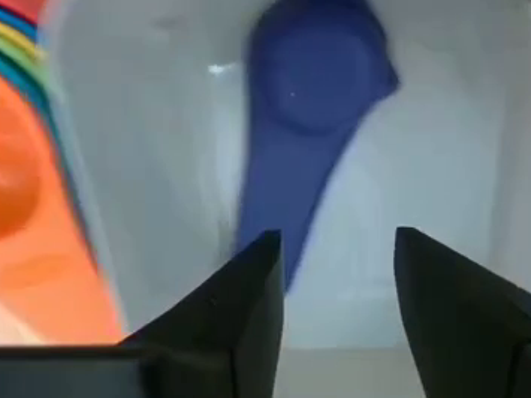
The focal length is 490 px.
**Give the fingertip-relative position of the pale grey-blue basket at <528, 71>, gripper frame.
Options: left by 79 mm / down by 27 mm / forward by 88 mm | right by 79 mm / up by 27 mm / forward by 88 mm | left by 79 mm / up by 27 mm / forward by 88 mm | right by 79 mm / down by 27 mm / forward by 88 mm**
right by 79 mm / up by 27 mm / forward by 88 mm

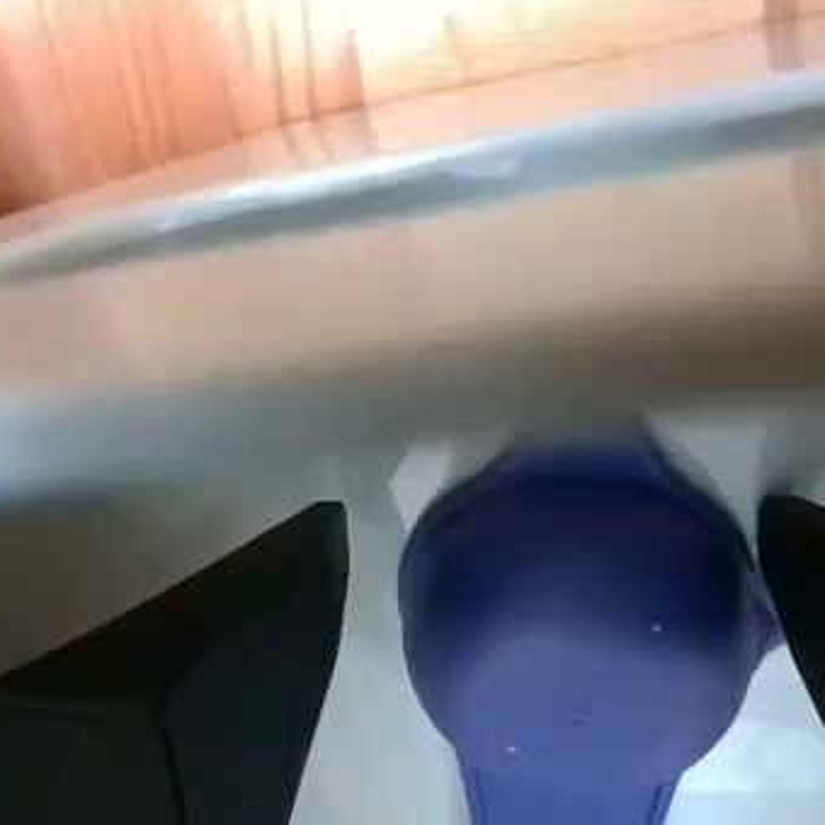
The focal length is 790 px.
**Give the fingertip-relative position of the dark blue measuring cup at <578, 619>, gripper frame. (in mm)**
right by 1 mm / down by 0 mm / back by 20 mm

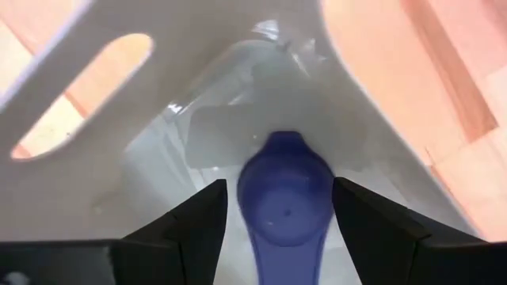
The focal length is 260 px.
**Give the fingertip-relative position of the dark blue measuring cup at <284, 199>, gripper frame. (in mm)**
right by 3 mm / down by 9 mm / forward by 7 mm

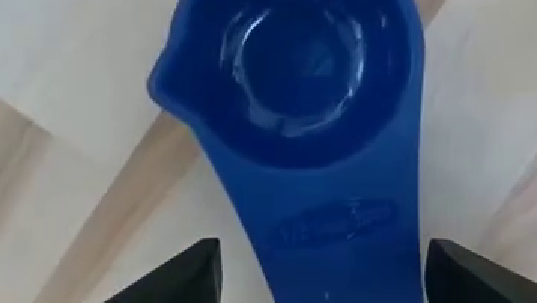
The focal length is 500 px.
**Give the fingertip-relative position of the dark blue measuring cup at <298, 83>, gripper frame.
Options: left by 6 mm / down by 35 mm / forward by 23 mm | left by 6 mm / up by 35 mm / forward by 23 mm**
left by 6 mm / up by 35 mm / forward by 23 mm

